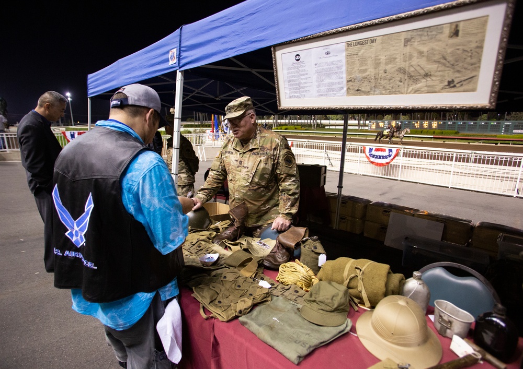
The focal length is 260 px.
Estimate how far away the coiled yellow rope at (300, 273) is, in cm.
183.4
